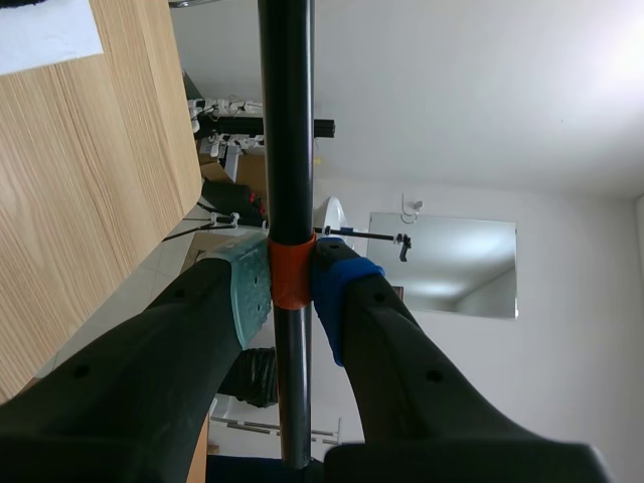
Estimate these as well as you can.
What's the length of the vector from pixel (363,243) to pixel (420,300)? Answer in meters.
~0.506 meters
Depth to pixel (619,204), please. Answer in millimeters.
~2424 millimeters
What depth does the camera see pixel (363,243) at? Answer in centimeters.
~255.8 centimeters
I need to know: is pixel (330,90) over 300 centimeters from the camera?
no
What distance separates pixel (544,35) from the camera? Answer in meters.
~1.398 meters
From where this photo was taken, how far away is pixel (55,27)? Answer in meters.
~0.303 meters
